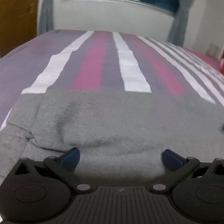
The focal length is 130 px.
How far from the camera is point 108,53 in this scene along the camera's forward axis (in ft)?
1.261

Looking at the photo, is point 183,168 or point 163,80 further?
point 163,80

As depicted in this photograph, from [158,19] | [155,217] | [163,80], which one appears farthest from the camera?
[158,19]

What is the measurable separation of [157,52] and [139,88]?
14.77 inches

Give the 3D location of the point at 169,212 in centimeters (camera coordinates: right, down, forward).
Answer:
(2.3, 4.2, 3.8)

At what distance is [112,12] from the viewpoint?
132.3 cm

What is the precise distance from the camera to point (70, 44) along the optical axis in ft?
1.542

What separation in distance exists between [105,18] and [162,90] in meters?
1.650

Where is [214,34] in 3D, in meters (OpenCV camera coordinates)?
(1.382, -1.125, 1.112)

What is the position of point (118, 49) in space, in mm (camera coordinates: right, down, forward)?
(21, -235, 443)

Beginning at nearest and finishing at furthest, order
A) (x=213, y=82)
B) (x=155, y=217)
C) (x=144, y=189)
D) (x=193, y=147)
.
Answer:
1. (x=155, y=217)
2. (x=144, y=189)
3. (x=193, y=147)
4. (x=213, y=82)

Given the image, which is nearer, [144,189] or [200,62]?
[144,189]

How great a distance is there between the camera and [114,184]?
0.103 m

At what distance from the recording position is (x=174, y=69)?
0.371 meters

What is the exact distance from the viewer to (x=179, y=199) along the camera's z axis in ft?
0.142

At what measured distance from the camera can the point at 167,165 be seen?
110 millimetres

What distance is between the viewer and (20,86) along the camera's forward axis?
21.8 cm

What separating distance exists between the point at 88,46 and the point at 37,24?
1488mm

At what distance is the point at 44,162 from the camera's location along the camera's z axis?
8.1cm

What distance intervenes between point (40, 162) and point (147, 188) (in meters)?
0.078

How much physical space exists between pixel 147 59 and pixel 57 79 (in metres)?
0.290

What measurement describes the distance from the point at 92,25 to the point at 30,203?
1.834 metres

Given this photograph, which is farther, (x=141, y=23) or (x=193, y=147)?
(x=141, y=23)
